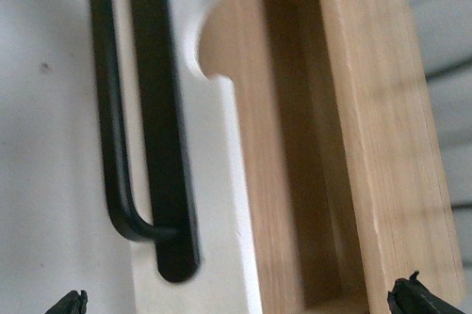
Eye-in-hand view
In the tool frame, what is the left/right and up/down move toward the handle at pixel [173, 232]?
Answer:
0.6 inches to the left, then 0.9 inches down
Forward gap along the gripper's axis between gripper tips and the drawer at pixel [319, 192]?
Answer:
about 9.5 inches
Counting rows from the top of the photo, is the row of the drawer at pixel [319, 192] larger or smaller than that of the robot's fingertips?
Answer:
smaller
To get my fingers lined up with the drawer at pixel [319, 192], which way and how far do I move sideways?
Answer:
4.4 inches to the right
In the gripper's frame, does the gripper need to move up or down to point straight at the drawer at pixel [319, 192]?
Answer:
down
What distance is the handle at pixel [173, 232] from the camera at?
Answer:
about 6.6 inches
